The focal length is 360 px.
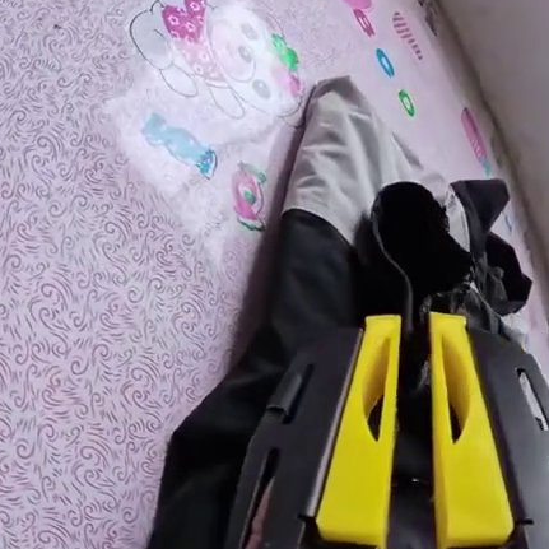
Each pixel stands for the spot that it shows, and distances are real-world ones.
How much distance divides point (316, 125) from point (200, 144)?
0.264 feet

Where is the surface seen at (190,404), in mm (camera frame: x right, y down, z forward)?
(-41, 57, 159)

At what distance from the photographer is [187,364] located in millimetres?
164

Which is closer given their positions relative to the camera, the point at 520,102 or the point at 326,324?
the point at 326,324

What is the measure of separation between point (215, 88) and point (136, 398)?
0.578 ft

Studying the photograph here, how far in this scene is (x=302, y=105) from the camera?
268mm

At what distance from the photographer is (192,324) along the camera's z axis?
0.172 metres

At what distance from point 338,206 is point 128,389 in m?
0.139

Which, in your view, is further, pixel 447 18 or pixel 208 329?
pixel 447 18

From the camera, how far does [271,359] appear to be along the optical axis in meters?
0.153

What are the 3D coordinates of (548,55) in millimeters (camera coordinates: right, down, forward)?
(622, -598, 635)

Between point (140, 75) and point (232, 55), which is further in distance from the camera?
point (232, 55)

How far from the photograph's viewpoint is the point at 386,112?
1.208 feet

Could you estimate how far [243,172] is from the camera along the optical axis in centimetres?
21.5

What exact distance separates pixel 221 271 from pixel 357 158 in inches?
4.36

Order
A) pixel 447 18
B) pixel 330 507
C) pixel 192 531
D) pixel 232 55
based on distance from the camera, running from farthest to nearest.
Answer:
pixel 447 18 → pixel 232 55 → pixel 192 531 → pixel 330 507

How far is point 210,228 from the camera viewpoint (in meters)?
0.192

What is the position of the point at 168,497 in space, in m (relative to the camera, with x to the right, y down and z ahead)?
(-0.052, 0.091, 0.137)

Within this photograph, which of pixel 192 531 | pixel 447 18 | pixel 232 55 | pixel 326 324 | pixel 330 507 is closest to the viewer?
pixel 330 507

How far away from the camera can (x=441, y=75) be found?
0.570 m

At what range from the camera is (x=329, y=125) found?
230 millimetres

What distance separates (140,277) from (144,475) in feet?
0.273

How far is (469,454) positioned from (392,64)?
49.1 centimetres
